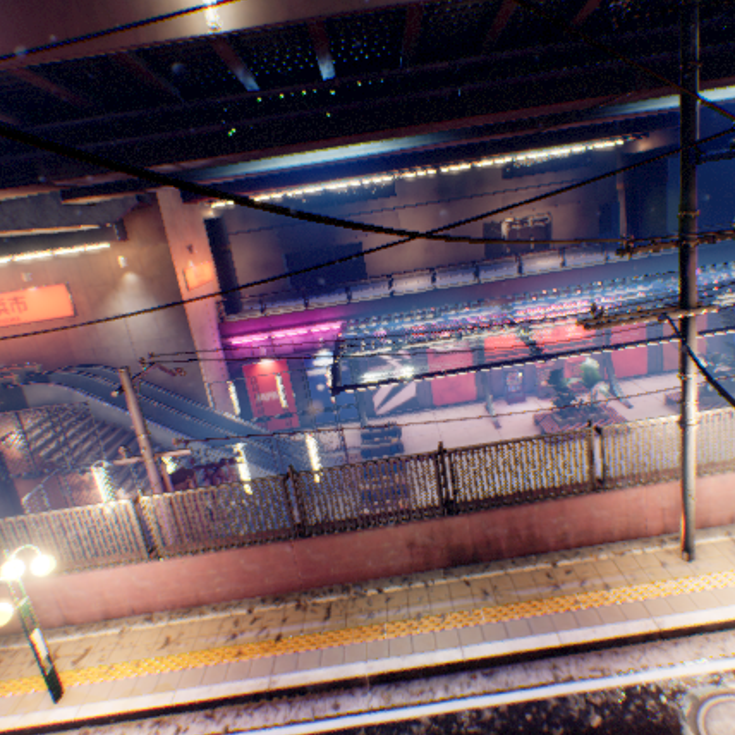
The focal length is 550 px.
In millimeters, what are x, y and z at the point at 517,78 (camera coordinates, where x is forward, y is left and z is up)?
(12266, -3419, 6544)

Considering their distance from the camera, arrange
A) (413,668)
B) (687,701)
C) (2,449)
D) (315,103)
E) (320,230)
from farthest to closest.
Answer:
(320,230), (2,449), (315,103), (413,668), (687,701)

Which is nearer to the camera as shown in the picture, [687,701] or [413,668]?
[687,701]

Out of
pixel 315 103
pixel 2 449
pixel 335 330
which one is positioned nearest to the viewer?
pixel 315 103

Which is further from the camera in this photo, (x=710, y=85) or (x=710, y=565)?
(x=710, y=85)

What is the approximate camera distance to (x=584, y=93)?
1266cm

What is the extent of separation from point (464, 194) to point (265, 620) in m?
46.3

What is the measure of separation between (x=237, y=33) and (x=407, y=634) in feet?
33.4

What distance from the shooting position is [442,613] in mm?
8506

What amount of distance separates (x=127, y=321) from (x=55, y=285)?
3.57 meters

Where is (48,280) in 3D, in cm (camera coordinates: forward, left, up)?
(2702, 1519, 415)

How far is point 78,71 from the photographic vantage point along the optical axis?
36.0 ft

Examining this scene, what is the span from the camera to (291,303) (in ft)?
138

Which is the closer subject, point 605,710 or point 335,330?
point 605,710

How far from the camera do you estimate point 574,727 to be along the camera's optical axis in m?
6.61

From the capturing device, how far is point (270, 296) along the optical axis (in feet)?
165

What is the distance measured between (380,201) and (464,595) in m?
45.0

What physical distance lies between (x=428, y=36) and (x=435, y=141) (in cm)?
639

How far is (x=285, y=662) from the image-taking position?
8170mm

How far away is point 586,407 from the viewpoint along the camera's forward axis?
88.5 feet

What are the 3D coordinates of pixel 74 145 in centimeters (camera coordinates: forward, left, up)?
(1308, 677, 517)

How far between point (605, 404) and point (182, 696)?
25.6 meters

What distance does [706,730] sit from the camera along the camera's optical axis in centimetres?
626
